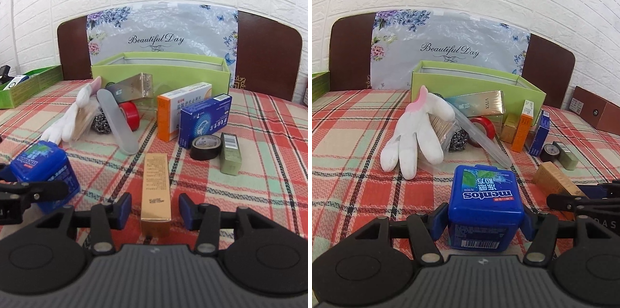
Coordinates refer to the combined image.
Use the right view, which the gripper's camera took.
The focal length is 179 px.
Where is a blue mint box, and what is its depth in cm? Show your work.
Pixel: (485, 206)
Edge pixels: (448, 206), (523, 210)
Size in pixels = √((523 - 448)² + (210 - 206)²) = 75 px
Actual size ≈ 5.0 cm
Distance = focal length · actual size / size in pixels = 179 · 5.0 / 75 = 11.9 cm
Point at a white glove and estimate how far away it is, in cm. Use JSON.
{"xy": [416, 134], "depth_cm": 22.3}
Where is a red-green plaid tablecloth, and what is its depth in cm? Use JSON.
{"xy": [341, 134], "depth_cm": 23.2}
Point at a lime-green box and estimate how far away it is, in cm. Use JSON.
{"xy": [476, 83], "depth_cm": 30.8}
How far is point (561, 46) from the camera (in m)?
0.506
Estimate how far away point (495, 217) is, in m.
0.113
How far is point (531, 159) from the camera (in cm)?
29.0
